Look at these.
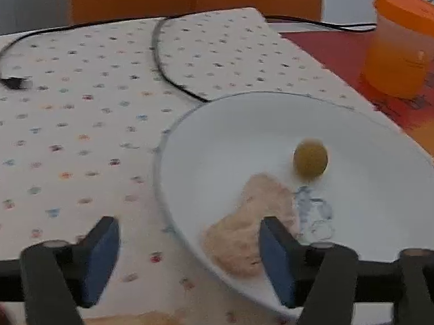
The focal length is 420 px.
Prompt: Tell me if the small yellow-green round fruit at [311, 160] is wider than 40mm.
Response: no

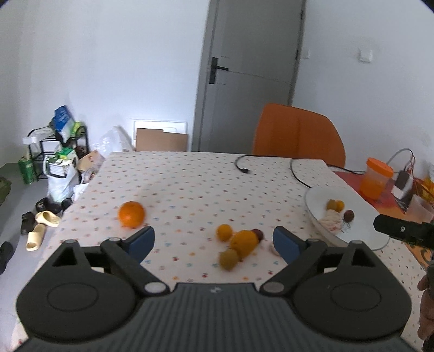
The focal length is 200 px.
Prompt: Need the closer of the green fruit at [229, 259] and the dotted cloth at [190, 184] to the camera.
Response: green fruit

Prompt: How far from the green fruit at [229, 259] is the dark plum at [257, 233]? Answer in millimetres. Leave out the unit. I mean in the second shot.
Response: 69

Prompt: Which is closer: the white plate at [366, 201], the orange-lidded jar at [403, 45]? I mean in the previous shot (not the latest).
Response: white plate

